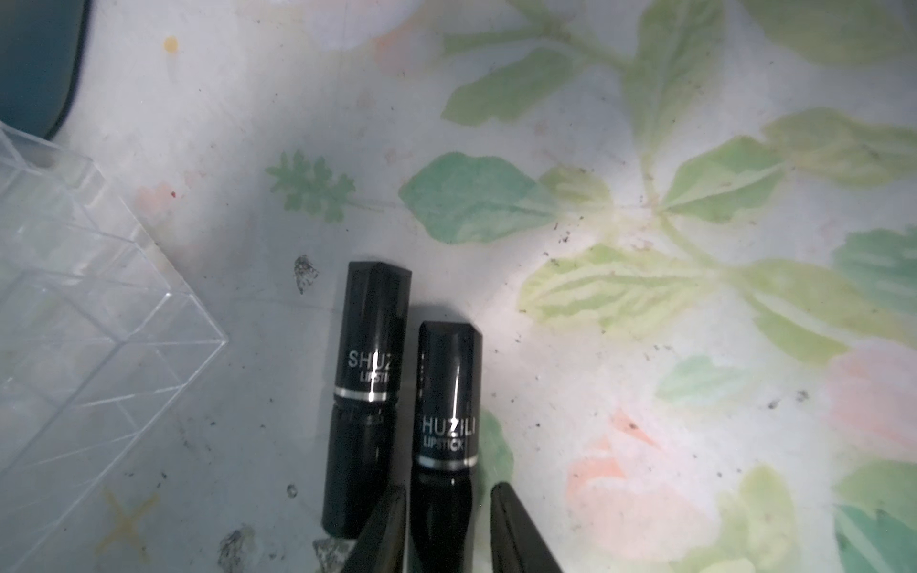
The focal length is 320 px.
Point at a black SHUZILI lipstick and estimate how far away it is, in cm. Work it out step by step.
Position in the image: (367, 380)
Endpoints: (334, 397), (396, 403)
Apparent size = √((396 - 334)² + (403 - 397)²) = 62 px
Real size ≈ 1.8 cm
Distance from the camera = focal length × real size / apparent size = 320 × 1.8 / 62 = 9.3 cm
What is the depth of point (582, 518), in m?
0.10
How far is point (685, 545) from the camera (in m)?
0.10
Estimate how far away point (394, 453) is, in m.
0.11
